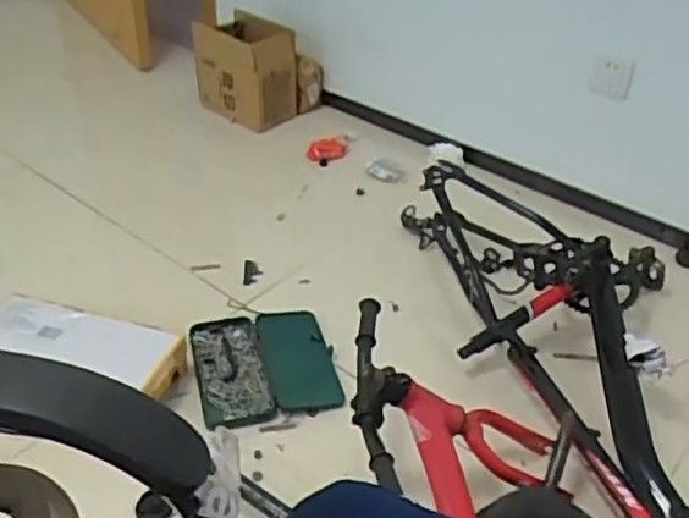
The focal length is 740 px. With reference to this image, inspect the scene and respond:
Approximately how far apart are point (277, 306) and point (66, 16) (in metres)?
1.68

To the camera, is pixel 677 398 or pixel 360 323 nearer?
pixel 360 323

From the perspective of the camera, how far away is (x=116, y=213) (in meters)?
1.68

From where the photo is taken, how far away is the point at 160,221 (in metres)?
1.62

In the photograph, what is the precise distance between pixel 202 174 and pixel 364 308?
696 mm

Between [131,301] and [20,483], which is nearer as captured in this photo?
[20,483]

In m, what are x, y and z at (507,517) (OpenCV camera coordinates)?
(0.229, 0.363, 1.038)

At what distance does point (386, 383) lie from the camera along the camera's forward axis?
39.78 inches

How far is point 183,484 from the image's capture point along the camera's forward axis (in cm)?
42.4

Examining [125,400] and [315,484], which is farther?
[315,484]

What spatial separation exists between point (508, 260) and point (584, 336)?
0.734 feet

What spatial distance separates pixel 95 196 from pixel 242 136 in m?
0.41

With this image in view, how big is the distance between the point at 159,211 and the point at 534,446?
0.95 metres

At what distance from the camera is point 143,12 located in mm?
2378

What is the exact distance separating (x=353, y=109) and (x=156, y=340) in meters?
1.05

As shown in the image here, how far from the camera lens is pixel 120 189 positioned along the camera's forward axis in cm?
170.4

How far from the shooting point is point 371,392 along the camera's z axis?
1016 mm

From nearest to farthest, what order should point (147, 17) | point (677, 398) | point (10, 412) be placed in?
1. point (10, 412)
2. point (677, 398)
3. point (147, 17)

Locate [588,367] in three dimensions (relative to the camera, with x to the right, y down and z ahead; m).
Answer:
(0.458, 0.203, 1.386)

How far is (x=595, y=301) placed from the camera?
55.25 inches

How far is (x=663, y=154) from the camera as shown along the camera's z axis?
1480 millimetres

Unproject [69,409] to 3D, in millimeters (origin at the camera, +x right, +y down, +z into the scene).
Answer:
(-152, 83, 406)

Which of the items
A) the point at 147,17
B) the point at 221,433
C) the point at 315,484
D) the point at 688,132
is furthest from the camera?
the point at 147,17
